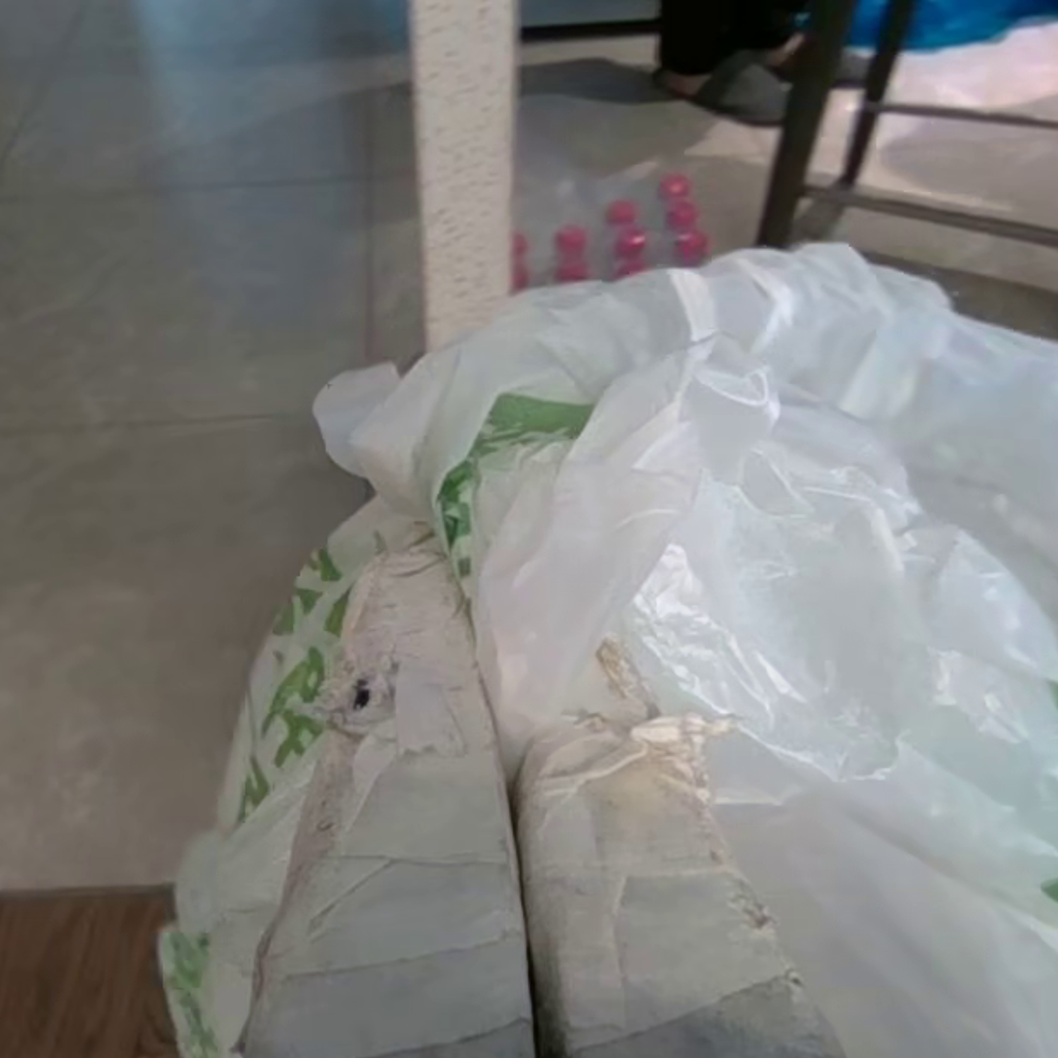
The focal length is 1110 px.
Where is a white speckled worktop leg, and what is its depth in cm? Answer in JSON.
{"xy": [462, 105], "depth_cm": 46.0}
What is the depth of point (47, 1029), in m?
0.791
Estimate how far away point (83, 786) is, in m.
0.940
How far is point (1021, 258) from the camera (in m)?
1.431
